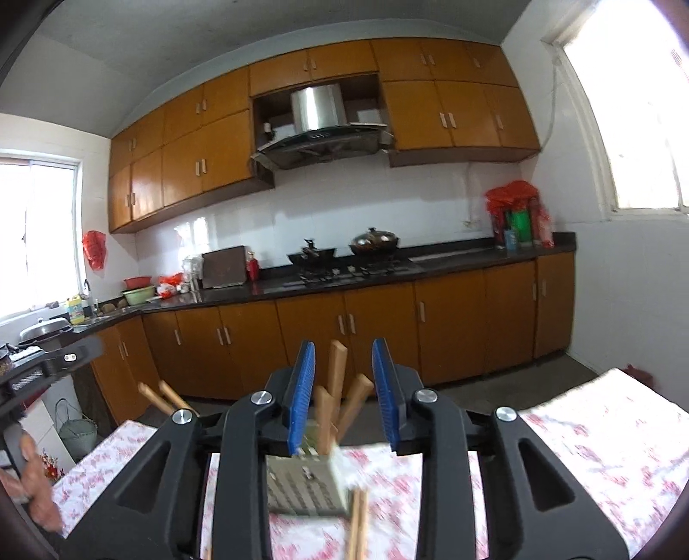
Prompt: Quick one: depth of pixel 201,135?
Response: 145.2 cm

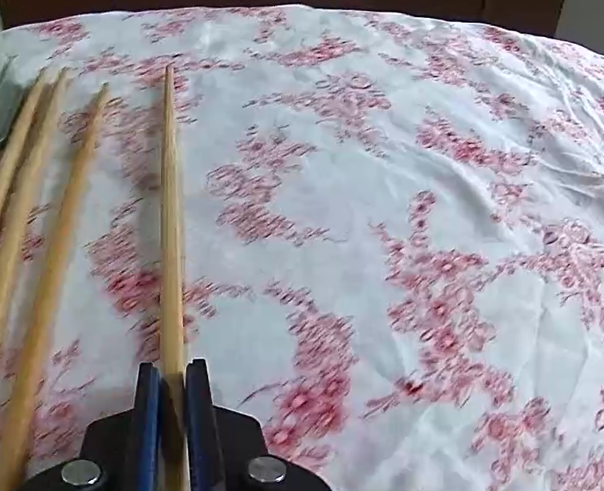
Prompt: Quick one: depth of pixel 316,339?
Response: 13.7 cm

